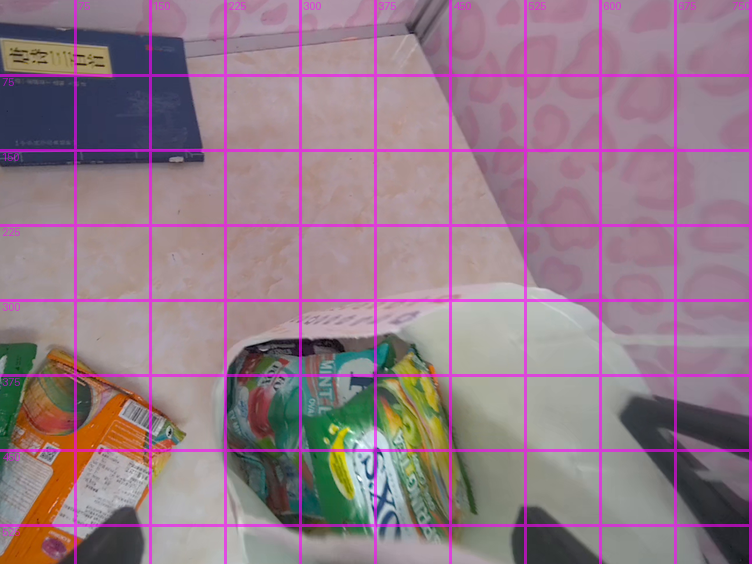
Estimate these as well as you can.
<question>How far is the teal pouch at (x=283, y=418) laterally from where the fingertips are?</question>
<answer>Centering the tool tip on the teal pouch at (x=283, y=418) calls for a sideways translation of 0.03m to the left.</answer>
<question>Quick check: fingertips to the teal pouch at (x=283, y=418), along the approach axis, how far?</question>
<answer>Projected onto the approach axis, the distance from the fingertips to the teal pouch at (x=283, y=418) comes to 0.15m.</answer>
